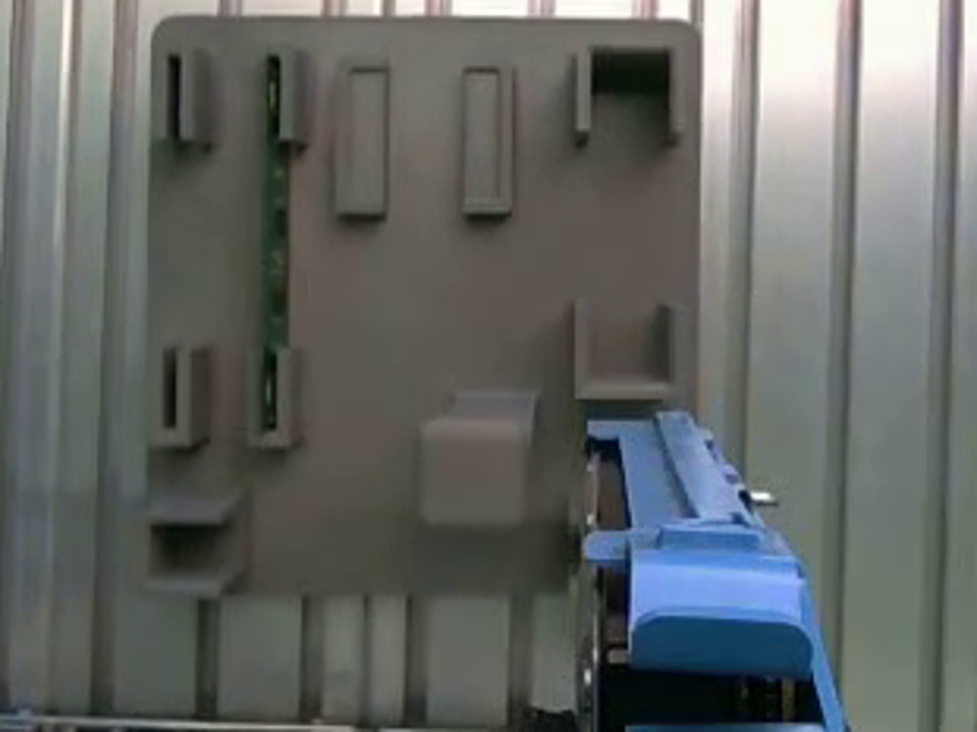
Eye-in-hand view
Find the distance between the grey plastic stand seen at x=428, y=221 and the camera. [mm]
It's roughly 465 mm from the lens.
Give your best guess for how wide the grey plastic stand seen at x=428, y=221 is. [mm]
Best guess: 203 mm.
